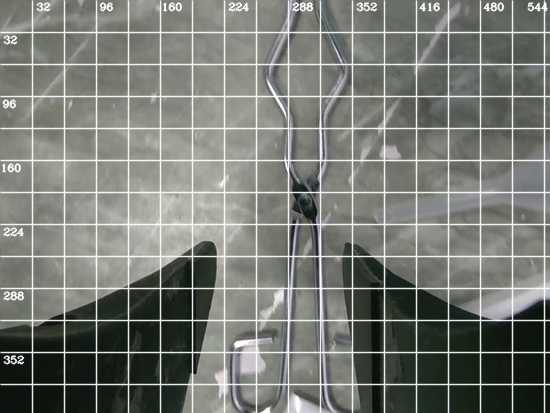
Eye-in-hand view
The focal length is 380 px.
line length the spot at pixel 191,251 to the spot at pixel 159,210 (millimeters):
50
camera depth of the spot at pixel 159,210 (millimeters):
178
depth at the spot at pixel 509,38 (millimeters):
146
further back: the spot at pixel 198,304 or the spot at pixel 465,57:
spot at pixel 465,57
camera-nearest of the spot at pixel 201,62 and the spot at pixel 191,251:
spot at pixel 191,251
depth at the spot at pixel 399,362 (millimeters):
68
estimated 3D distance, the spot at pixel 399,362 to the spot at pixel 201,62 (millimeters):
139
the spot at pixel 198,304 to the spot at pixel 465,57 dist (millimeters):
140
